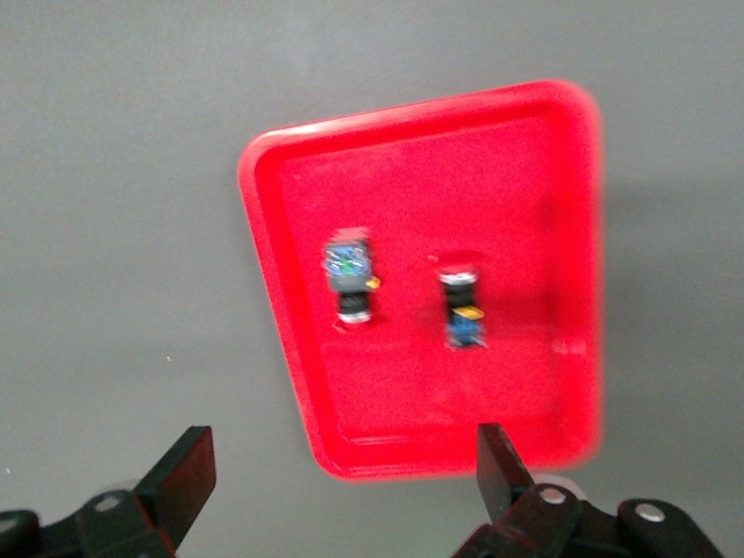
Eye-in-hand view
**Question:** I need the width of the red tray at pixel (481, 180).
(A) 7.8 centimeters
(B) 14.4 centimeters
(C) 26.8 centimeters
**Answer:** (C) 26.8 centimeters

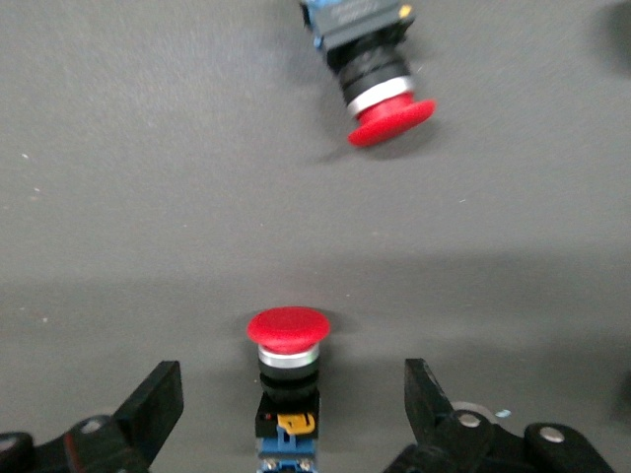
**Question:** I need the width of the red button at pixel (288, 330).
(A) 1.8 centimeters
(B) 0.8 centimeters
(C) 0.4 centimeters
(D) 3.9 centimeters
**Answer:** (D) 3.9 centimeters

